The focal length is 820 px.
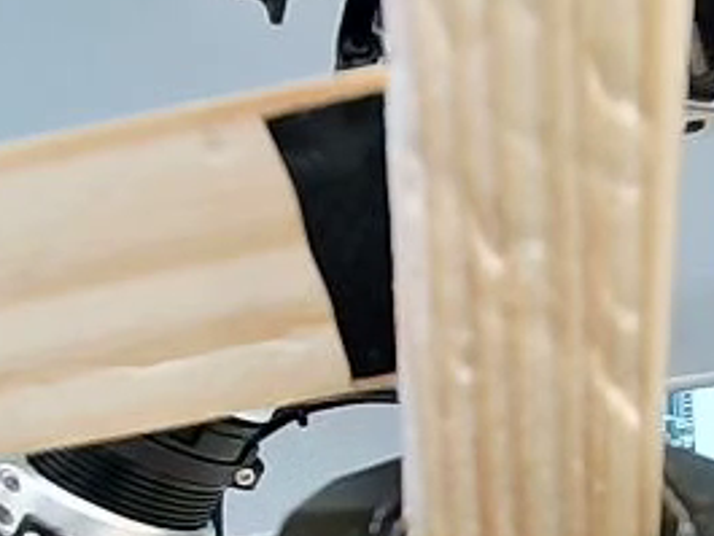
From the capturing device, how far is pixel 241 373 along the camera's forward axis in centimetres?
10.4

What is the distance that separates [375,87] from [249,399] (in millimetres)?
40

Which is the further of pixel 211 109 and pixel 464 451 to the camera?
pixel 211 109

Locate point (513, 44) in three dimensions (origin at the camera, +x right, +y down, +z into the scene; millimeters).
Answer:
(13, -18, 69)

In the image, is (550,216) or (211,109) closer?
(550,216)

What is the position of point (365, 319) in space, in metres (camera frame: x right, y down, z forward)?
(0.001, 0.006, 0.099)

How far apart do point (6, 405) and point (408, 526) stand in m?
0.06

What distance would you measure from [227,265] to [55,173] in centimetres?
2.2

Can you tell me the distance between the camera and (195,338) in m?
0.10

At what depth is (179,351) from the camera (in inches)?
4.16

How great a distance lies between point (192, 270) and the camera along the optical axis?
0.343 feet

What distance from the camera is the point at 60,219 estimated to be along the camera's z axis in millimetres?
108

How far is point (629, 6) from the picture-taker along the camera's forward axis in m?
0.07

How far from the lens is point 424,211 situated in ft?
0.24

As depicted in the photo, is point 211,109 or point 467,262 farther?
point 211,109

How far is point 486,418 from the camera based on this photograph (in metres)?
0.07

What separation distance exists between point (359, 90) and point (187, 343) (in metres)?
0.04

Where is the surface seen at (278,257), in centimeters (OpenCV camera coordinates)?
(-0.9, -0.1, 10.2)

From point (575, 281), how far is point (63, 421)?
71 mm

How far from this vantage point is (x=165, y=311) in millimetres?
106

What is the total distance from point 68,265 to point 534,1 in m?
0.07
